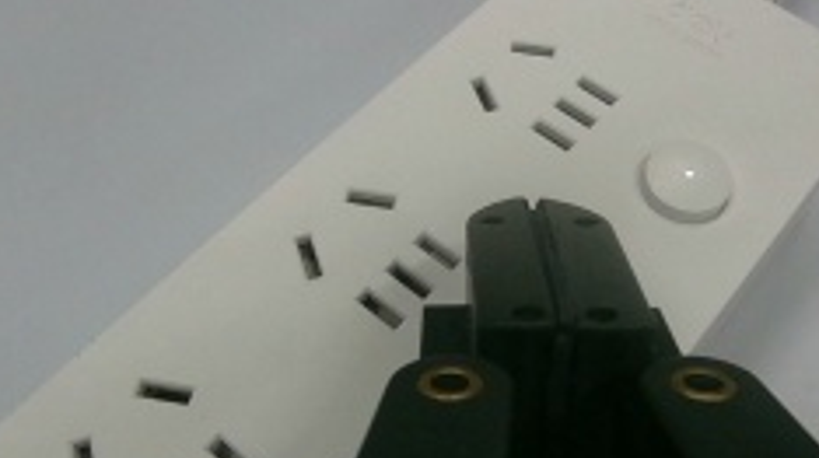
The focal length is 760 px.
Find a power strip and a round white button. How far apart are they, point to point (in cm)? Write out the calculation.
Power strip: pixel (631, 92), depth ≈ 13.4 cm
Round white button: pixel (684, 173), depth ≈ 12.5 cm
Difference across the image ≈ 1.7 cm
Depth difference = 13.4 - 12.5 = 0.9 cm
Distance = sqrt(difference across the image^2 + depth difference^2) = sqrt(1.7^2 + 0.9^2) = 1.9 cm
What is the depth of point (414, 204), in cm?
12.3
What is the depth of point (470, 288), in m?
0.090
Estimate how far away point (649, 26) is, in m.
0.142
